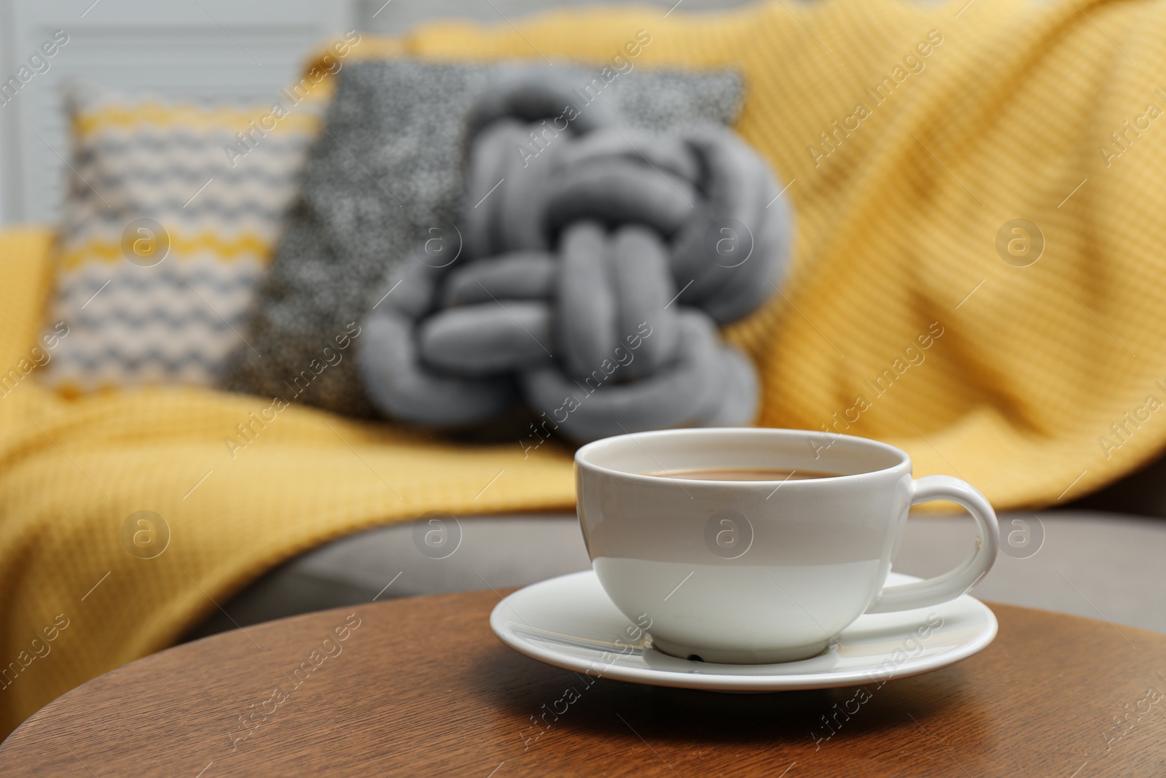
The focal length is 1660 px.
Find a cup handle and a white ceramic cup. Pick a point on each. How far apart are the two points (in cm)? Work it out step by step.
Cup handle: pixel (961, 572), depth ≈ 51.9 cm
White ceramic cup: pixel (761, 537), depth ≈ 49.4 cm
Difference across the image ≈ 6.6 cm
Depth difference = 51.9 - 49.4 = 2.5 cm
Total distance = √(difference across the image² + depth difference²) = √(6.6² + 2.5²) = 7.1 cm
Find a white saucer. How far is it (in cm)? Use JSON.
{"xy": [847, 661], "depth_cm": 50.7}
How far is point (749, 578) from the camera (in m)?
0.495
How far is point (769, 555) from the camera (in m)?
0.494
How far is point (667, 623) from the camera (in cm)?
51.0
